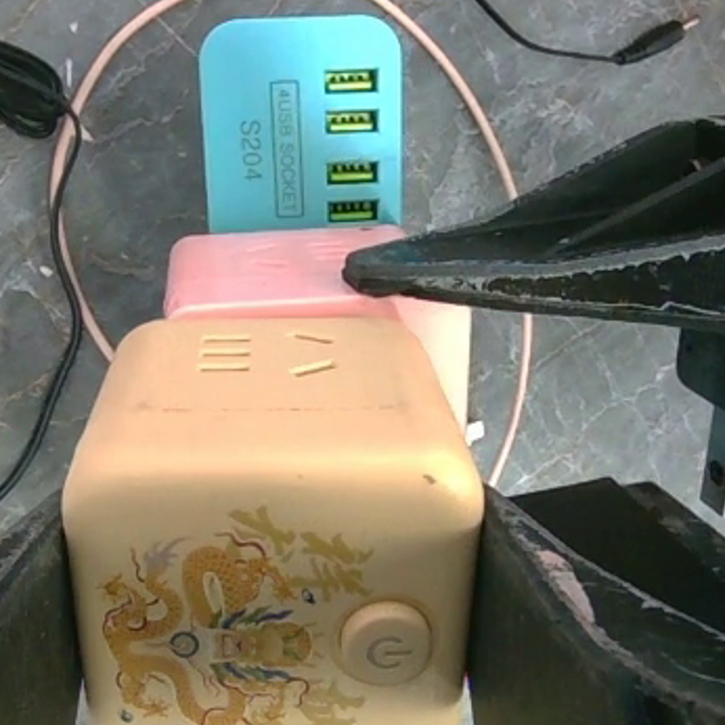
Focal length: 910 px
Sweeping your gaze up the frame from its lower edge, which would you notice first, the round power button at column 386, row 633 or the teal USB charger?
The round power button
In a depth visualization where nearer surfaces are drawn brighter, which would appear darker, the teal USB charger or the round power button at column 386, row 633?
The teal USB charger
